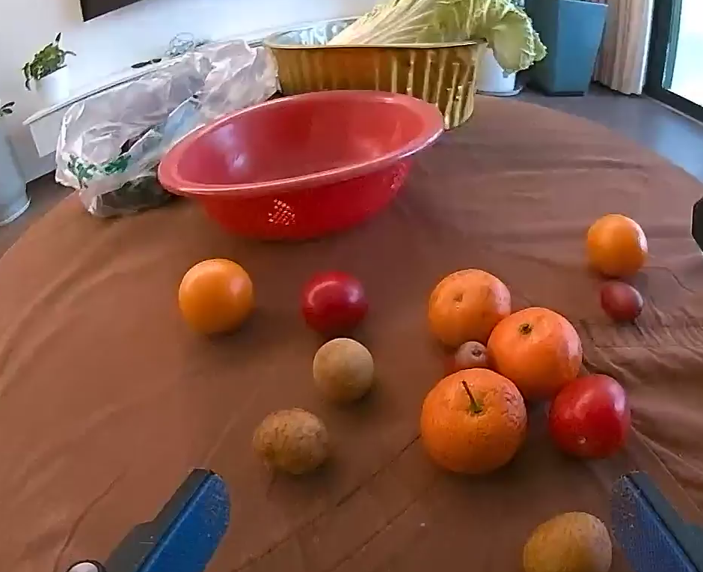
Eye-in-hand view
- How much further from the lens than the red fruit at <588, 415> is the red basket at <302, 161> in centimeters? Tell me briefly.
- 23.6 centimetres.
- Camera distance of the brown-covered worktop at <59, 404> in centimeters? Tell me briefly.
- Maybe 21.1 centimetres.
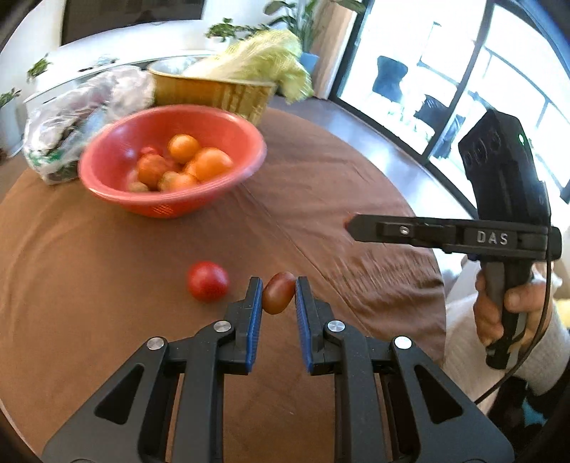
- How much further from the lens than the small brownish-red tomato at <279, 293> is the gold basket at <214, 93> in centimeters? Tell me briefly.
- 13.8 centimetres.
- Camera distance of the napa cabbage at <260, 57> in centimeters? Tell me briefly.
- Maybe 25.0 centimetres.
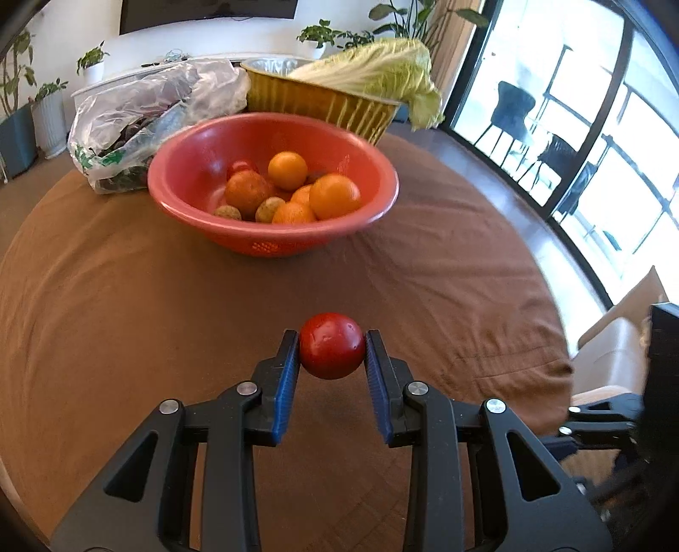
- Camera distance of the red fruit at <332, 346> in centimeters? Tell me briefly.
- Maybe 10.5 centimetres.
